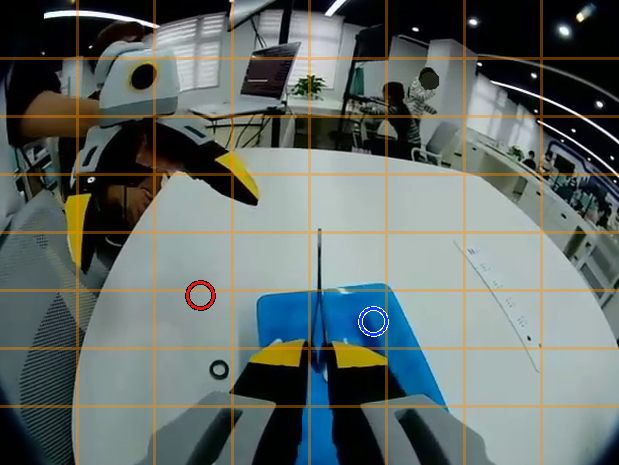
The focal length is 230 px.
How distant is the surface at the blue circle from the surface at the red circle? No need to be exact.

189 millimetres

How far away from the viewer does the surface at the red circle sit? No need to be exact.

228 millimetres

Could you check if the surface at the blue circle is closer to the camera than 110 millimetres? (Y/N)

N

